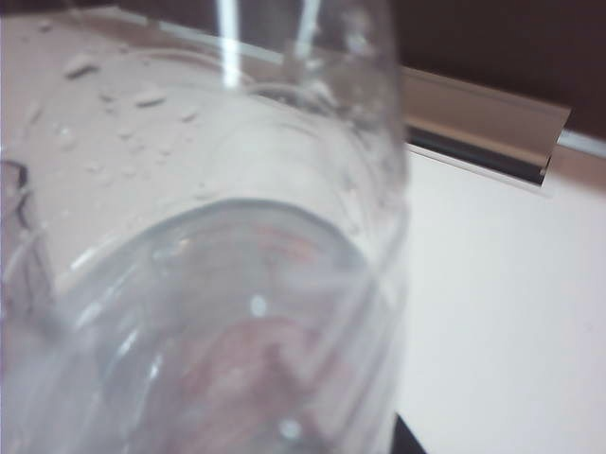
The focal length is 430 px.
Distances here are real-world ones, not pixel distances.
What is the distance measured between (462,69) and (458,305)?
349 millimetres

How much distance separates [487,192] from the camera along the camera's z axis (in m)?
0.409

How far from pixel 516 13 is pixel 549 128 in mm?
128

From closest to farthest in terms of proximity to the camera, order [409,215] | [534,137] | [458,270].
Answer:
[458,270], [409,215], [534,137]

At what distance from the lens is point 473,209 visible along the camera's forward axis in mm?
379

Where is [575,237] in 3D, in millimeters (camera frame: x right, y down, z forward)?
(222, 10, 360)

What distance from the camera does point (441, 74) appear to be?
1.739 feet

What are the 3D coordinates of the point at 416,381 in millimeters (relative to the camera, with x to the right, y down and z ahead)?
(57, 82, 227)

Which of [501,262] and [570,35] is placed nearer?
[501,262]

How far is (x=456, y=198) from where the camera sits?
1.291 ft

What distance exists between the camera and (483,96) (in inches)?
19.76

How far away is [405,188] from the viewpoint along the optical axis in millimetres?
397

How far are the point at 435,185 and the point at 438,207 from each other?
4.0 cm

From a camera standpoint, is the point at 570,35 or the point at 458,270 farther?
the point at 570,35

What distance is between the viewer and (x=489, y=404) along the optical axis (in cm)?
22.1

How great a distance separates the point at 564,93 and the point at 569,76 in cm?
1.9

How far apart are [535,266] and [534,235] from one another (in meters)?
0.043

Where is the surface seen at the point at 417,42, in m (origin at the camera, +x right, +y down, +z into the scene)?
(0.132, -0.224, 0.527)

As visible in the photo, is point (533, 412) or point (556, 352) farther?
point (556, 352)

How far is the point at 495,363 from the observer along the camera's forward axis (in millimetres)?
243

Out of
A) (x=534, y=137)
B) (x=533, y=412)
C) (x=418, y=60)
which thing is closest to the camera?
(x=533, y=412)

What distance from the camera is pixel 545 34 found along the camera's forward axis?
456 millimetres

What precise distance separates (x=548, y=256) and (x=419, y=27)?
323mm
